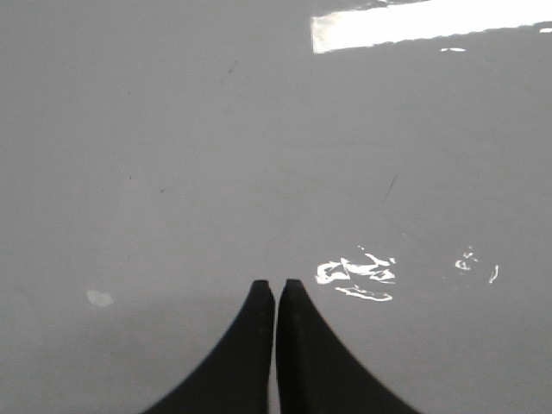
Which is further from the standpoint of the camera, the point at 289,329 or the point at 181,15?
the point at 181,15

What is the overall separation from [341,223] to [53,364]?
0.153 meters

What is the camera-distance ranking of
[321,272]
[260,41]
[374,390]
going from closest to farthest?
1. [374,390]
2. [321,272]
3. [260,41]

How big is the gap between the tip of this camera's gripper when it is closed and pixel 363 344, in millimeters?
100

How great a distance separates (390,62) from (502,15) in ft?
0.213

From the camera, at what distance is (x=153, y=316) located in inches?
8.17

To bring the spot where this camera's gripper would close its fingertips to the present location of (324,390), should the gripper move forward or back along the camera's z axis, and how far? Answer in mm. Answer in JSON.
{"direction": "back", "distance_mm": 49}

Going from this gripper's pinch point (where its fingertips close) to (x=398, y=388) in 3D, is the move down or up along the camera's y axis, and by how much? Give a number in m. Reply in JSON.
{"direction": "down", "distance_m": 0.057}

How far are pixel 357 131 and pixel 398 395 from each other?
126 millimetres

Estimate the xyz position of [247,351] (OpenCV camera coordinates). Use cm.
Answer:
(-0.5, 3.0, 7.8)

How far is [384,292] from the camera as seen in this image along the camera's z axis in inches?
7.97

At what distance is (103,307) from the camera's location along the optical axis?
20.9 cm

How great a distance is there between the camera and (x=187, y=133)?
0.226 meters

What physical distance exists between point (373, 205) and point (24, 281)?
177 mm

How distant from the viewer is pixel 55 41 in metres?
0.242

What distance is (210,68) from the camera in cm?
23.3

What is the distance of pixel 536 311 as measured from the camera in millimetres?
196

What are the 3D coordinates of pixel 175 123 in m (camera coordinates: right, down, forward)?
(-0.054, -0.035, 0.227)

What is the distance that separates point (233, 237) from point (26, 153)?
0.120 m

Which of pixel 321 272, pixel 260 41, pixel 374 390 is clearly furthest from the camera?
pixel 260 41

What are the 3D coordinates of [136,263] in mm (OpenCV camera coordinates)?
(-70, 37, 213)

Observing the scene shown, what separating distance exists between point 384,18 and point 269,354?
0.206m

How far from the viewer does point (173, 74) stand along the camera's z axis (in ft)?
0.766

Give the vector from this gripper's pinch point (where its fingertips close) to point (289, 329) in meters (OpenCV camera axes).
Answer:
(0.003, -0.004, -0.028)

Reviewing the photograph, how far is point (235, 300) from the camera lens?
20.7cm

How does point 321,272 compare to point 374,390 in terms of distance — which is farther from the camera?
point 321,272

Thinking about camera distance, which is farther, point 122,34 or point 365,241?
point 122,34
